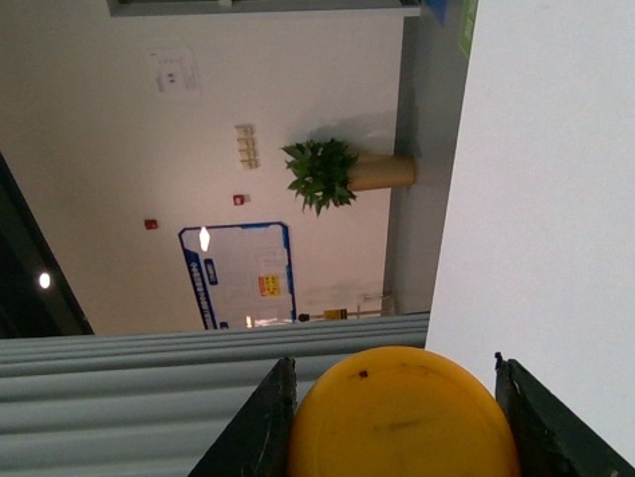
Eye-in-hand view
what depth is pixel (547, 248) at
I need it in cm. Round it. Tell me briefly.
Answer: 35 cm, roughly.
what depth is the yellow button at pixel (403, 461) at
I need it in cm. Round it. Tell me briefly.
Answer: 8 cm, roughly.
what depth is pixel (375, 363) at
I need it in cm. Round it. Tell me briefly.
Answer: 9 cm, roughly.
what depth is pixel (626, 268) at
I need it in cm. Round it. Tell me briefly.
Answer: 26 cm, roughly.
